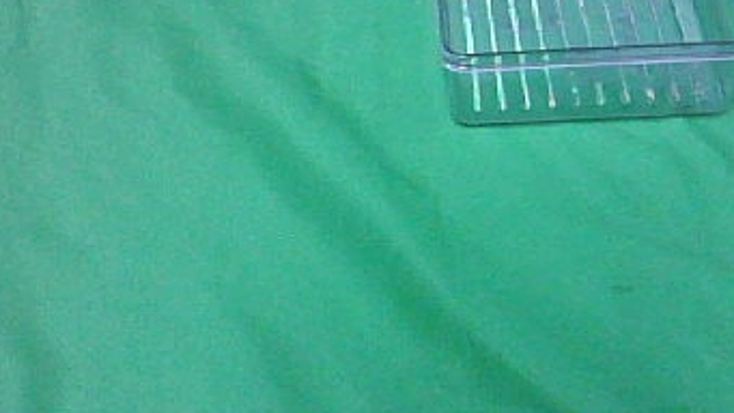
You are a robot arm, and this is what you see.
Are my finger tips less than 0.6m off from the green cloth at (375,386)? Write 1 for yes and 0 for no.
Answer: 1
